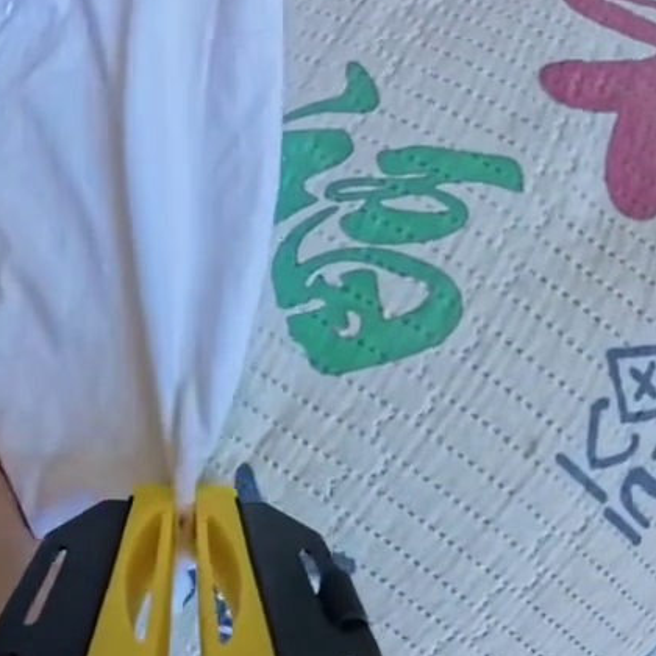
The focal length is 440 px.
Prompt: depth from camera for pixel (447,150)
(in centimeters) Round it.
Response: roughly 16 centimeters

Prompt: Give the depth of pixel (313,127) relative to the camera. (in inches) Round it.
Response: roughly 6 inches

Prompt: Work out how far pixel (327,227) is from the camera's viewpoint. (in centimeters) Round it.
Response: roughly 16 centimeters

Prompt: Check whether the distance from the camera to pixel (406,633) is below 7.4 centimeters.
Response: no

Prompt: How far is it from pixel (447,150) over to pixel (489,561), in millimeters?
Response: roughly 140 millimeters

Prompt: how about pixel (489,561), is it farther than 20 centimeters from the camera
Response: no

